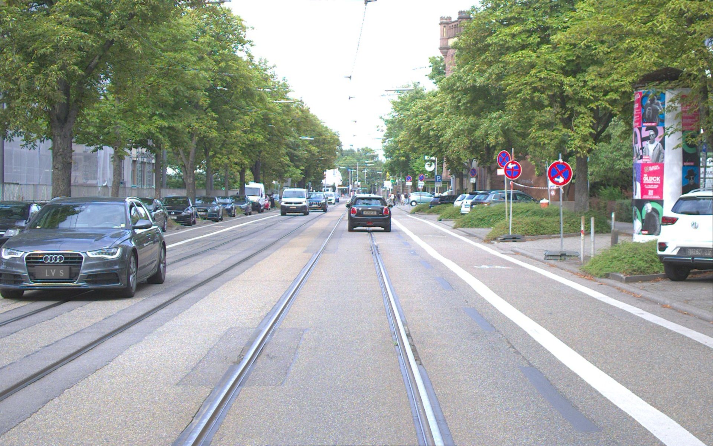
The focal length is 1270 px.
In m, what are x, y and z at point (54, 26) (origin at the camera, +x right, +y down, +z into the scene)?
(-7.70, -4.89, 32.69)

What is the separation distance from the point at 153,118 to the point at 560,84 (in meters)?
17.1

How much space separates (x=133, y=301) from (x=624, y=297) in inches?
297

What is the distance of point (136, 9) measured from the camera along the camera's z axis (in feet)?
114

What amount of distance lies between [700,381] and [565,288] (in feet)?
34.6

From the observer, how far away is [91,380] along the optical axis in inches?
400

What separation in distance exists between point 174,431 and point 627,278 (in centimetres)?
1562

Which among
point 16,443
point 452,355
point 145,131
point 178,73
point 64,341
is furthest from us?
point 145,131

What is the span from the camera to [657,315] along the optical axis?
54.7 ft

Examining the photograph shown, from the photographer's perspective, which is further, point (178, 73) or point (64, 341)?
point (178, 73)

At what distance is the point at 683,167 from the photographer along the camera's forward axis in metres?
29.2

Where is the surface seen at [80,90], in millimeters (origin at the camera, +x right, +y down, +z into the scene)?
(-8178, -3779, 37963)

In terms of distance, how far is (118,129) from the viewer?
46144 mm

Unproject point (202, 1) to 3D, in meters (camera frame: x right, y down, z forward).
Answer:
(-4.11, -5.85, 34.59)

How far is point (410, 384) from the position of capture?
1019 centimetres

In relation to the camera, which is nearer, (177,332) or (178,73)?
(177,332)

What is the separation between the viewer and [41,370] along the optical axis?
1076 centimetres

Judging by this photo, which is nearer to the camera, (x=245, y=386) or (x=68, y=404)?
(x=68, y=404)

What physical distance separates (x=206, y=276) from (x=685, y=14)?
10843 mm

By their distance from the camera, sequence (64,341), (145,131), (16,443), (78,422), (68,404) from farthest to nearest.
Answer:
(145,131) > (64,341) > (68,404) > (78,422) > (16,443)

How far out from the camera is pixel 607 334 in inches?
558

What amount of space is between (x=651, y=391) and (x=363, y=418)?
106 inches

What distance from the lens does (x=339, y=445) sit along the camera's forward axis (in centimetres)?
768
